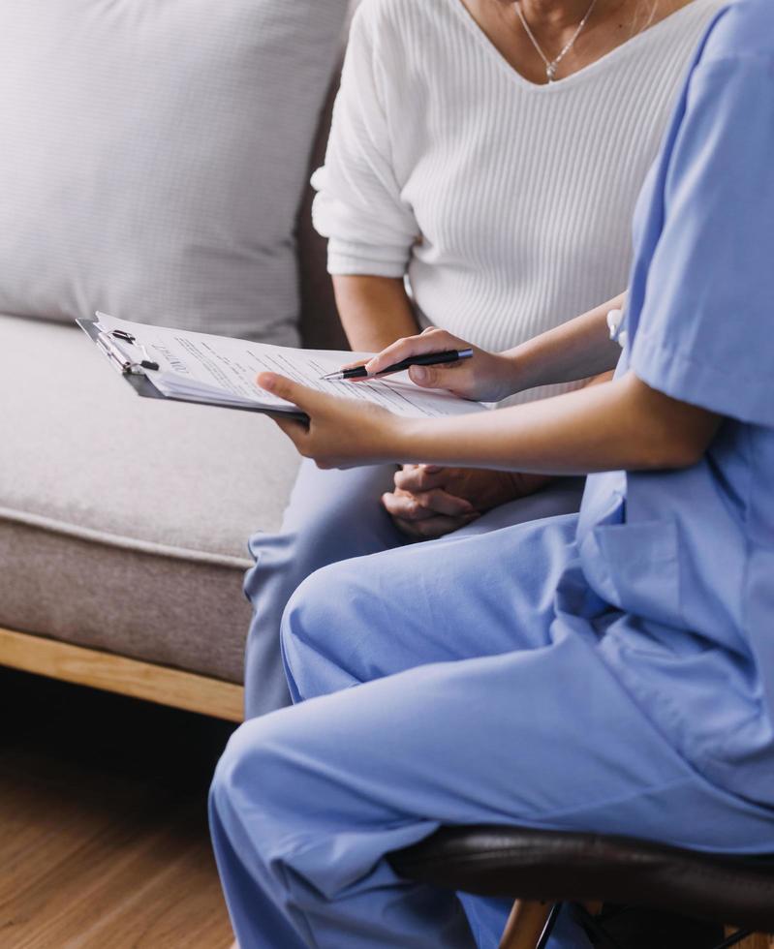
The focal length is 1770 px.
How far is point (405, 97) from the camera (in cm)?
189.1
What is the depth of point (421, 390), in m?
1.590
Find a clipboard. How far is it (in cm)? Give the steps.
Position in the image: (151, 388)
Opposite edges: (76, 321), (306, 421)
Span in the image = √((306 − 76)² + (421 − 321)²) = 251 px
Physical span ≈ 19.5 cm
Depth = focal length × physical span ÷ span in the image = 1770 × 19.5 ÷ 251 = 137.5 cm
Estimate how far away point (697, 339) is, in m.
1.260
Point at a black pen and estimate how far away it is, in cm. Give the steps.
Position in the image: (403, 365)
Opposite edges: (320, 377), (471, 352)
Span in the image = √((471 − 320)² + (377 − 352)²) = 153 px
Physical span ≈ 13.6 cm
Depth = focal length × physical span ÷ span in the image = 1770 × 13.6 ÷ 153 = 157.3 cm
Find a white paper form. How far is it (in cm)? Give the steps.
Position in the image: (246, 359)
Opposite edges: (101, 324), (484, 409)
Span in the image = √((484 − 101)² + (409 − 324)²) = 392 px
Physical span ≈ 33.4 cm
Depth = focal length × physical span ÷ span in the image = 1770 × 33.4 ÷ 392 = 150.8 cm
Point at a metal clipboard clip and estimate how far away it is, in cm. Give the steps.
Position in the image: (122, 355)
Opposite edges: (99, 333), (157, 369)
Span in the image = √((157 − 99)² + (369 − 333)²) = 68 px
Physical span ≈ 5.5 cm
Depth = focal length × physical span ÷ span in the image = 1770 × 5.5 ÷ 68 = 143.2 cm
